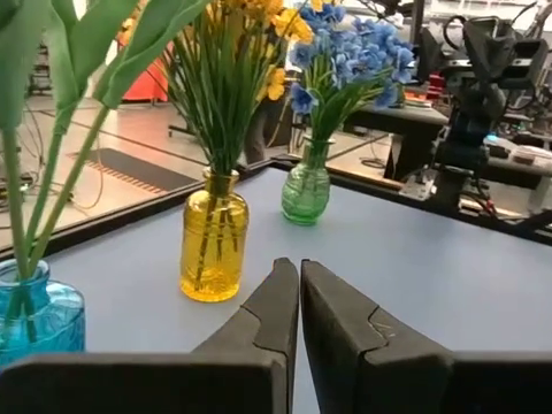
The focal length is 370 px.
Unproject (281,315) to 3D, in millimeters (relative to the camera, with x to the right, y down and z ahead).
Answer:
(1, 21, 70)

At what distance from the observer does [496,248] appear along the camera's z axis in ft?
1.96

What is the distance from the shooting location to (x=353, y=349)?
62 millimetres

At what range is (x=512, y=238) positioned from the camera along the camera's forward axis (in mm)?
644

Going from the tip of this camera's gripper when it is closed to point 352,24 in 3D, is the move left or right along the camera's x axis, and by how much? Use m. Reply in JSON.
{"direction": "right", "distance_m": 0.082}

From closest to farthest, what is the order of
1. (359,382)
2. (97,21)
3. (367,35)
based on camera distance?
(359,382)
(97,21)
(367,35)

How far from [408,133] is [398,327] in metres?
1.06

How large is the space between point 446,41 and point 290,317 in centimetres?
59.1

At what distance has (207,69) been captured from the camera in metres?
0.28

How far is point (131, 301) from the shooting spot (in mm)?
343

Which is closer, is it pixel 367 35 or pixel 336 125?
pixel 367 35

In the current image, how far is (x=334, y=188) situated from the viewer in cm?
76.6

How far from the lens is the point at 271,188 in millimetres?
705

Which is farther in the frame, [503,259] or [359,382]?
[503,259]

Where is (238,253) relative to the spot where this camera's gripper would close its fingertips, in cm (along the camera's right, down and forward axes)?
(-4.4, 2.5, 25.4)

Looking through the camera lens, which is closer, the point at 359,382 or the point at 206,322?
the point at 359,382

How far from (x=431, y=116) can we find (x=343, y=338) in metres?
1.07

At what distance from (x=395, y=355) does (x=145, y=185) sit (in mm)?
3021

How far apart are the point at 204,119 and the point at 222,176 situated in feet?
0.18

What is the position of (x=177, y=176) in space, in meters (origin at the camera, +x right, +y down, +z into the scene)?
(-0.847, -0.261, 3.182)

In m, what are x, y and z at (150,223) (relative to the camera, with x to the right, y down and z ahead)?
(-0.170, 0.023, 0.497)

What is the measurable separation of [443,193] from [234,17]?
1.849 ft

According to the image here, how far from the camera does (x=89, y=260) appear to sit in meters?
0.39

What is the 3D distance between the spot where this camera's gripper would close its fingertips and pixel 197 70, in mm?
232

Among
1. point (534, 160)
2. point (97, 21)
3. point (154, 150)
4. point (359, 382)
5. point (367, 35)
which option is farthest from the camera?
point (154, 150)

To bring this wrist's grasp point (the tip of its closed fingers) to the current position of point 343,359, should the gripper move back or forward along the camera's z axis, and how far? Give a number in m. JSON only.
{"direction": "back", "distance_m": 0.043}

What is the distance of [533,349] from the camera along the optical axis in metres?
0.37
